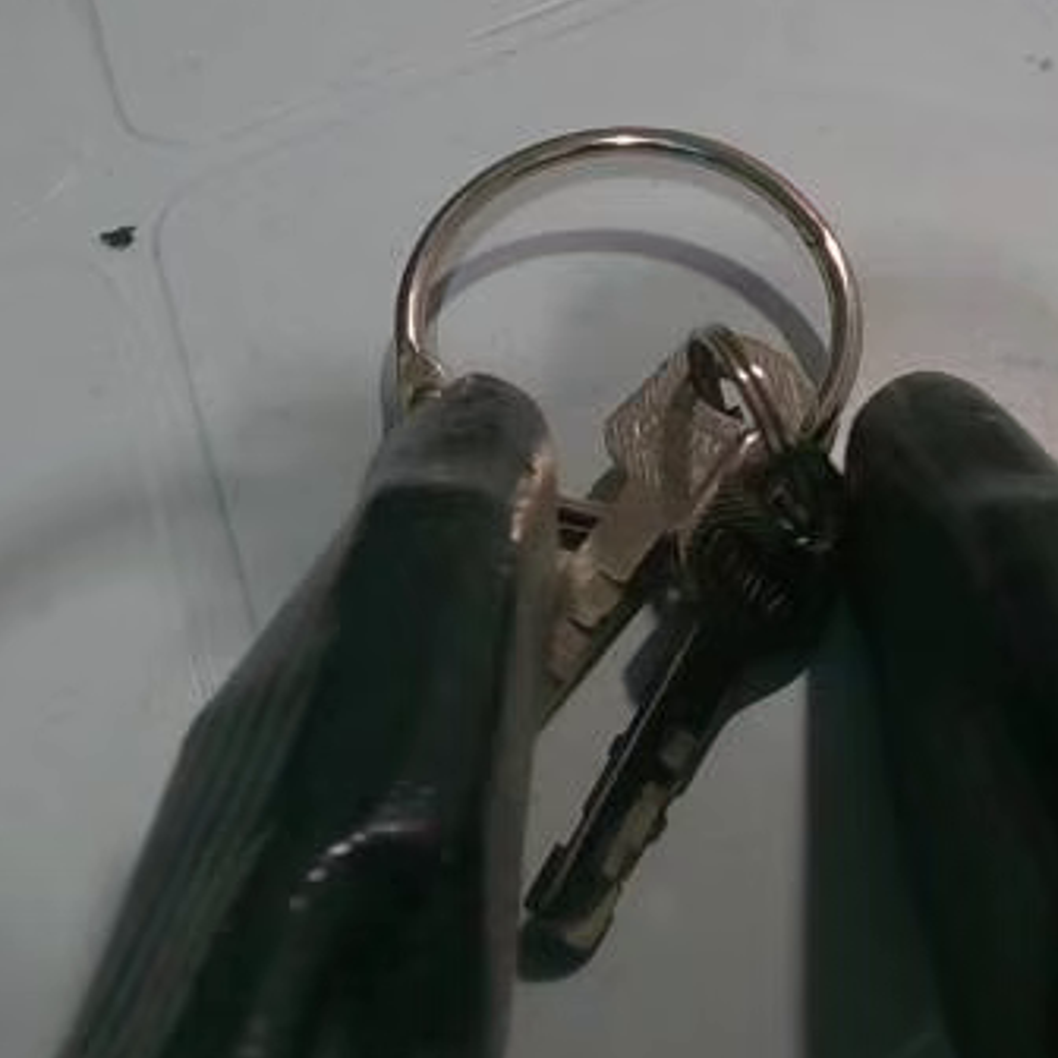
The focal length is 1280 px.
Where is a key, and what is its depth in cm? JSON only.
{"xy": [763, 536], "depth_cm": 10.4}
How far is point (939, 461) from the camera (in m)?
0.091
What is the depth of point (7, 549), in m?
0.115
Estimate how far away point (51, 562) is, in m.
0.114
